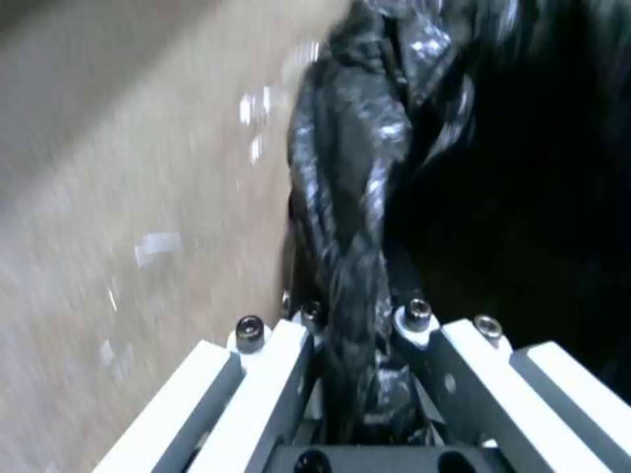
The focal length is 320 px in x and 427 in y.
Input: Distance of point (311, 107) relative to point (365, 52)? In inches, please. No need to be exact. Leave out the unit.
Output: 1
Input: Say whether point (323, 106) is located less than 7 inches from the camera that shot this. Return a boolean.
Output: True
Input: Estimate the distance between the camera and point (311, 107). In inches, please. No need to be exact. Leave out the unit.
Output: 5
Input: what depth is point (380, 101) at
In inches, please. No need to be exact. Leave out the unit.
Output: 5
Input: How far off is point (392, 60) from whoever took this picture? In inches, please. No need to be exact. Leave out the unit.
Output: 5
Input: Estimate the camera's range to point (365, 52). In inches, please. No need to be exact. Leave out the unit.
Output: 5
